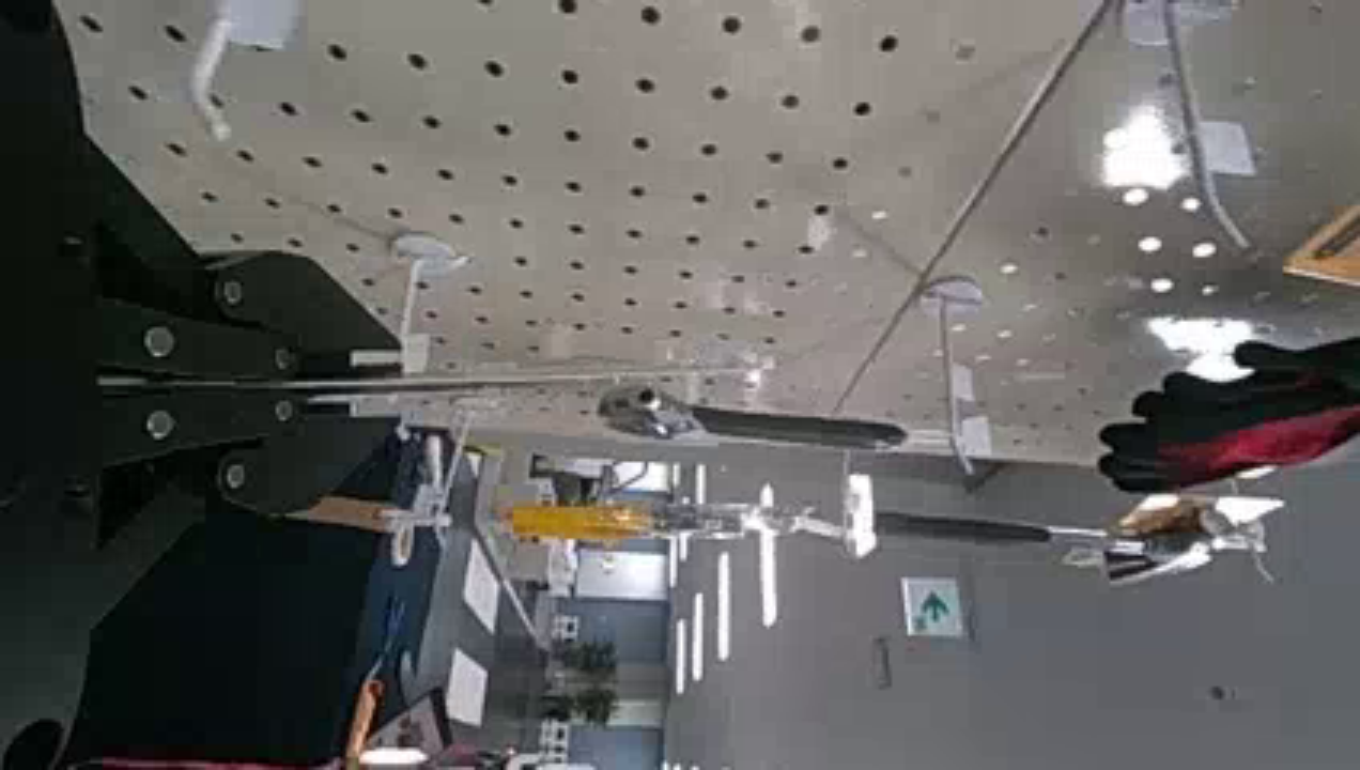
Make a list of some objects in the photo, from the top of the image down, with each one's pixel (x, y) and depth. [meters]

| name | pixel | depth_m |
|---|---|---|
| white pegboard hook | [947, 296] | 0.380 |
| black and red glove | [1191, 431] | 0.341 |
| green potted plant | [595, 659] | 5.367 |
| green potted plant | [595, 707] | 5.239 |

